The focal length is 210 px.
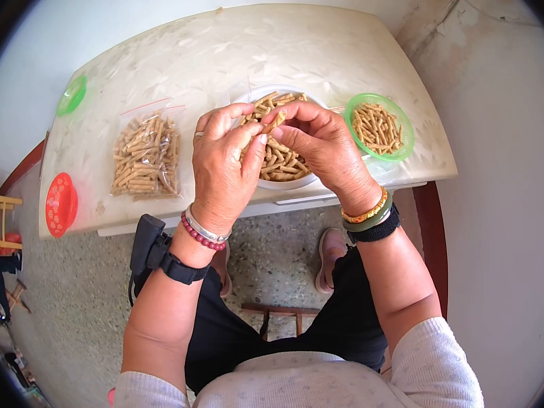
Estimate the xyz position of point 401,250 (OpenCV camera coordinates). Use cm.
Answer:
(15.9, 5.6, 21.7)

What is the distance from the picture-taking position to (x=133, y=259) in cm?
20.7

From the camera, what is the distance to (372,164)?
39.9cm

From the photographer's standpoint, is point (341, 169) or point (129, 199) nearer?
point (341, 169)

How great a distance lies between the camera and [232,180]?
0.193m

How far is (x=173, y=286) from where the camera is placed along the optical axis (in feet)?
0.708

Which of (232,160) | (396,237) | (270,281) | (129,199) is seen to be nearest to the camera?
(232,160)

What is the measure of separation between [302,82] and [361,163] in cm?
32.2

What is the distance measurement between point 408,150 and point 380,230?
25.8 centimetres

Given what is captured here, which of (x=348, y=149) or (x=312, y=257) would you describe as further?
(x=312, y=257)

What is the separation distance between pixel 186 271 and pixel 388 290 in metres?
0.256

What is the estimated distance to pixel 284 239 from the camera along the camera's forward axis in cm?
79.3

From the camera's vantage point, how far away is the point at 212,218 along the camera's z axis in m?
0.208

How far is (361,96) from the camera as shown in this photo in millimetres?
378

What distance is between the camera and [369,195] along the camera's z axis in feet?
0.677

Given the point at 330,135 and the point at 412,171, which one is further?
the point at 412,171

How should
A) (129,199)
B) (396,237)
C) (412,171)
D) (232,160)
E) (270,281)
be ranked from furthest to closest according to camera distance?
(270,281) > (412,171) > (129,199) > (396,237) > (232,160)

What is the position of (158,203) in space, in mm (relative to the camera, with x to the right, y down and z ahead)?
(-223, -3, 369)

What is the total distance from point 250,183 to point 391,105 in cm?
39.1

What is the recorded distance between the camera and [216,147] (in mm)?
184

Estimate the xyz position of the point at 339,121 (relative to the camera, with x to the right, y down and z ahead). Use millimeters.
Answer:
(68, -84, 194)

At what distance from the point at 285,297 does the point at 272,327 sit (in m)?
0.140

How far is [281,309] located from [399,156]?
2.188 feet
